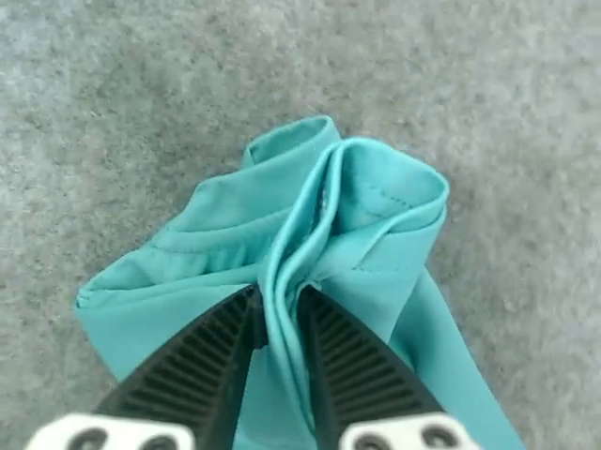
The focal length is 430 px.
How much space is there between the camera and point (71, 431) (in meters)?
0.07

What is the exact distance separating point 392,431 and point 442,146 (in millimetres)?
147

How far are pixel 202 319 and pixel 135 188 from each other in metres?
0.08

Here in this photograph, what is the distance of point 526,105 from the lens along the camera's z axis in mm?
197

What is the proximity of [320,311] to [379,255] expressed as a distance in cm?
2.8

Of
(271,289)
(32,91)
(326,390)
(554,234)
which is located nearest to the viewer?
(326,390)

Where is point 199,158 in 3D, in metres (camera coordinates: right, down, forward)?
(-0.040, -0.026, 0.175)

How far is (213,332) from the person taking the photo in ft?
0.35

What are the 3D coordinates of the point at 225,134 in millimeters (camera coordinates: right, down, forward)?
(-30, -37, 177)

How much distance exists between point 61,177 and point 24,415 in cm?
9.4

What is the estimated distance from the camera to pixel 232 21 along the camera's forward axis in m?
0.17

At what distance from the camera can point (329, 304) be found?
122mm

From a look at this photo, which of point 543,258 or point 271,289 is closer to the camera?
point 271,289

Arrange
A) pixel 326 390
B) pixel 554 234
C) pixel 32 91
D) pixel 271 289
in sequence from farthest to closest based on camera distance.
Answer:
1. pixel 554 234
2. pixel 32 91
3. pixel 271 289
4. pixel 326 390

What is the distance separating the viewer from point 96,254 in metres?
0.17

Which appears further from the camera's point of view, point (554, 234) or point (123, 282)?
point (554, 234)

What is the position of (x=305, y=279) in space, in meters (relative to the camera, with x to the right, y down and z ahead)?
(0.003, 0.018, 0.132)

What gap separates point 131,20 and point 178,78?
0.03 meters

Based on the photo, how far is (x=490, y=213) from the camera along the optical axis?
199 mm

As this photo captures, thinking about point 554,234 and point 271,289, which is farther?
point 554,234

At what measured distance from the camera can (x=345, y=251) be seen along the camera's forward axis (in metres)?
0.13

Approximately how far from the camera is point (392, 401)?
3.33 inches
